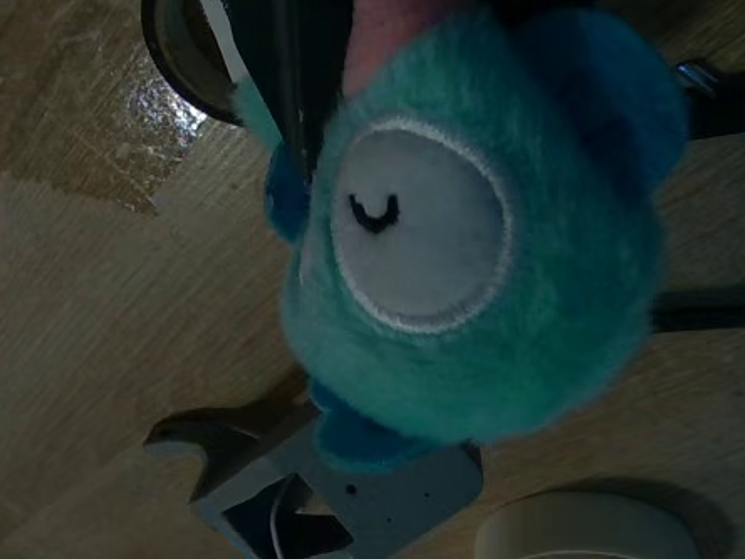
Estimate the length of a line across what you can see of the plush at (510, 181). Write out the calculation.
Real span ~ 3.4 cm
Edge pixels: (322, 148), (652, 207)
Span in pixels = sqrt((652 - 322)**2 + (207 - 148)**2) = 335 px
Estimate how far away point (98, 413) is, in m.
0.280
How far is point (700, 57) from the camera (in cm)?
14.3
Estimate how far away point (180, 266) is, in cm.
21.5
